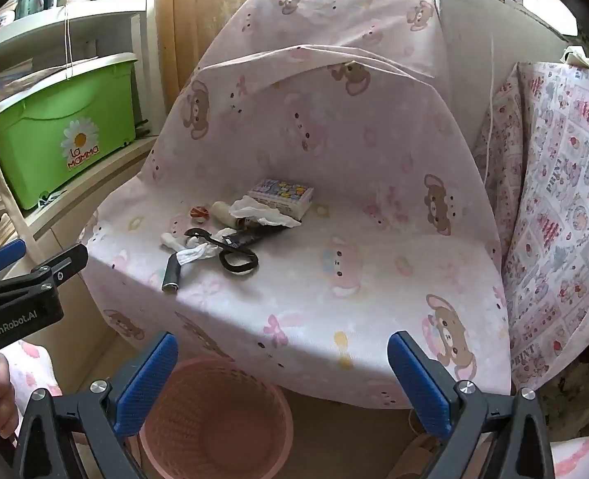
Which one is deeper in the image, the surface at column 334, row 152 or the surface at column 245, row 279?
The surface at column 334, row 152.
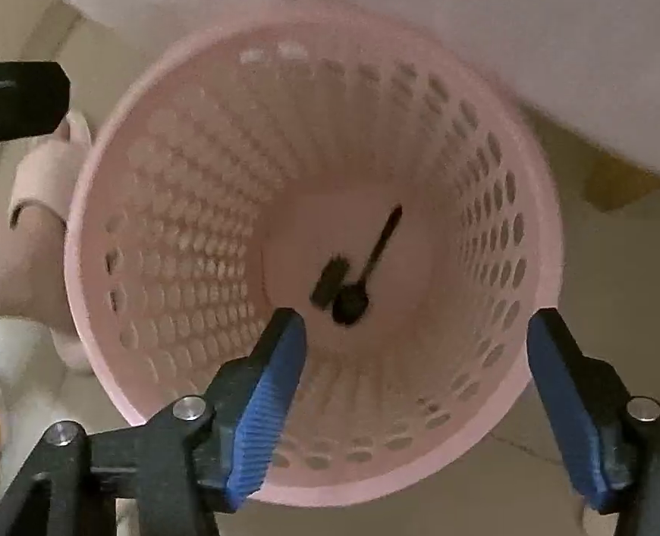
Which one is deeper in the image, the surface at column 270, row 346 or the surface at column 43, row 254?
The surface at column 43, row 254.
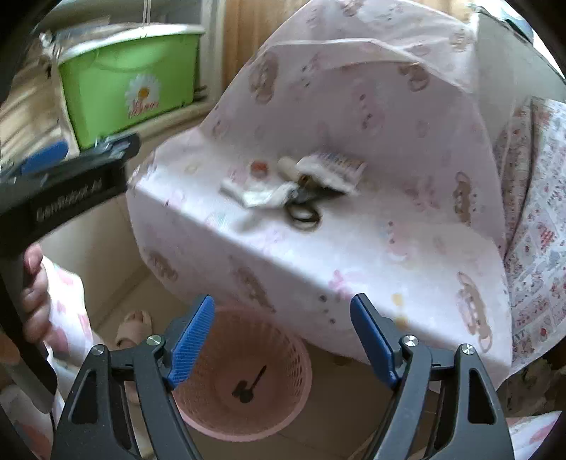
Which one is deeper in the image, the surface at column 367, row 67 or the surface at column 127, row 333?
The surface at column 127, row 333.
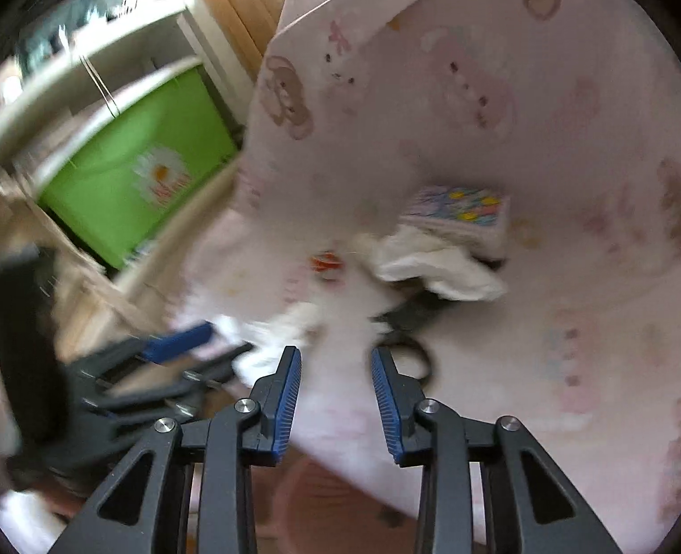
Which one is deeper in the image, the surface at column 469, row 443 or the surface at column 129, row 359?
The surface at column 129, row 359.
